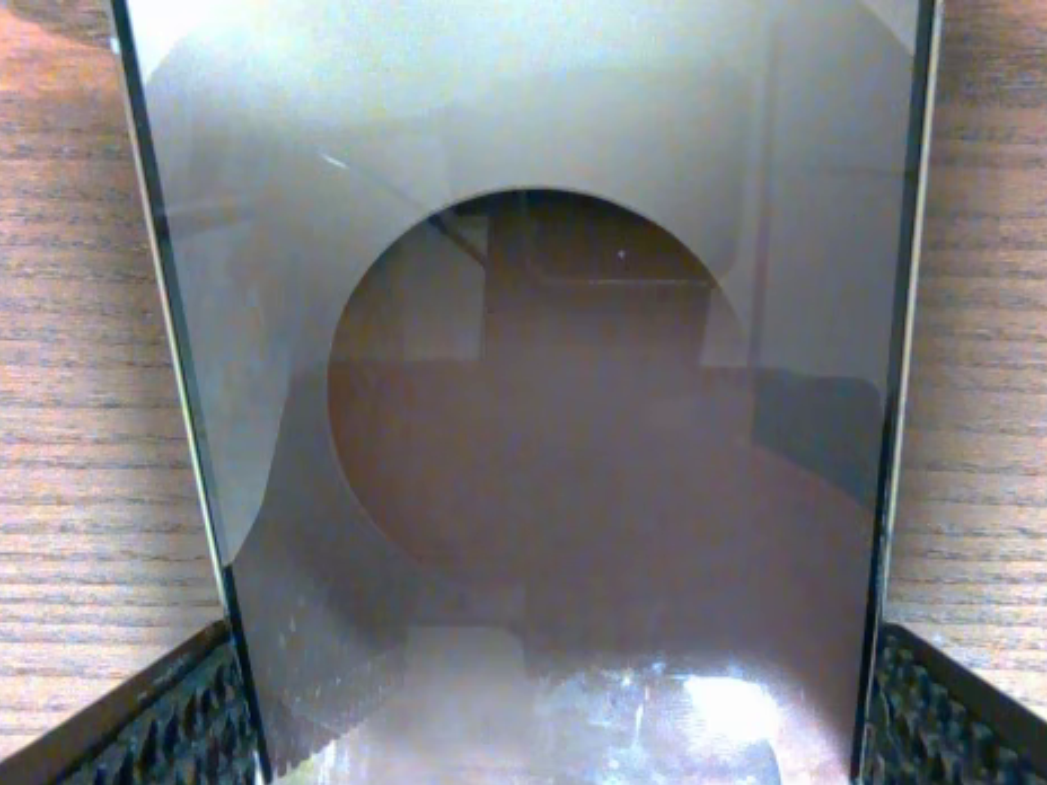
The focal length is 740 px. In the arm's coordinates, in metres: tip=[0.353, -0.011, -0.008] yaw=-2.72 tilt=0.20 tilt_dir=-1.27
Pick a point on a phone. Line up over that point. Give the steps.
Phone: at (533, 217)
Going straight down, the gripper lands at: (565, 666)
Gap right in the image ≈ -0.004 m
Gap up in the image ≈ 0.057 m
Image right, in the arm's axes = (cos(yaw), sin(yaw)) = (cos(-2.72), sin(-2.72)) = (-0.912, -0.409)
Image up, in the arm's axes = (-sin(yaw), cos(yaw)) = (0.409, -0.912)
Move = gap right × image right + gap up × image up = -0.004 × (-0.912, -0.409) + 0.057 × (0.409, -0.912) = (0.027, -0.050) m
Goal = tip + move = (0.353, -0.011) + (0.027, -0.050) = (0.380, -0.061) m
Length of the move = √(0.027² + (-0.050)²) = 0.057 m
Already lined up (within 0.02 m)? 0.057 ≥ 0.02, so no
